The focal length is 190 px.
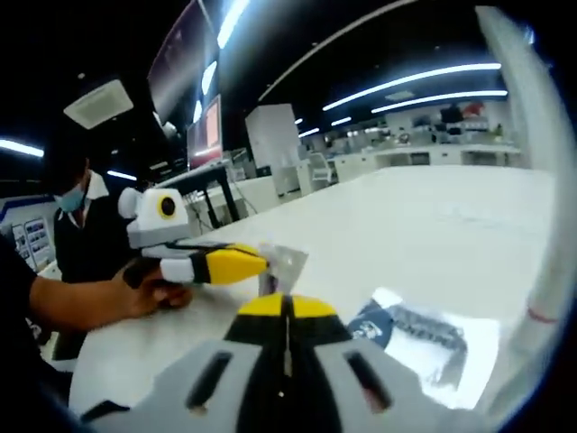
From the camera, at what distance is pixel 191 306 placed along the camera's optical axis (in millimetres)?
193

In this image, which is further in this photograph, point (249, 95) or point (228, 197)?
point (249, 95)

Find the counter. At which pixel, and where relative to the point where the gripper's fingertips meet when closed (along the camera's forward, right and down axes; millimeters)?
(424, 225), offset (103, 193, -36)

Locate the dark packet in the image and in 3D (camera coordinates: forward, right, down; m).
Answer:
[411, 329], at (0.093, 0.087, 0.082)

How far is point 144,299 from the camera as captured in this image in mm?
165

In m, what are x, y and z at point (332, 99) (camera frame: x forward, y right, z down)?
(4.728, 1.298, -3.329)

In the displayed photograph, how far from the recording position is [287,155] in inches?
174.14

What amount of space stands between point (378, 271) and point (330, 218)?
0.202 m

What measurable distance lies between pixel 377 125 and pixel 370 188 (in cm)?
538.4

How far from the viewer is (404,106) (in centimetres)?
389.7

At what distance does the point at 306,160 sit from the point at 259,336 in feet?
12.320

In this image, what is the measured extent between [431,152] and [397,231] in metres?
2.145

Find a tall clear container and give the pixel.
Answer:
[541, 180]

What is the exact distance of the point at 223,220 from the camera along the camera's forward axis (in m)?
2.217

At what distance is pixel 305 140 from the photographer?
18.440 ft

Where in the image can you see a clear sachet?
[284, 265]

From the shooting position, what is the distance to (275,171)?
4.789 meters

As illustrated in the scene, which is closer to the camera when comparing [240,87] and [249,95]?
[240,87]

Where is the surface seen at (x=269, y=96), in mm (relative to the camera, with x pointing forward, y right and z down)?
(4201, -482, -2992)

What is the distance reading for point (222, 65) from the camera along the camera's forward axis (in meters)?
2.302

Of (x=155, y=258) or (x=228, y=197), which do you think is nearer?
(x=155, y=258)
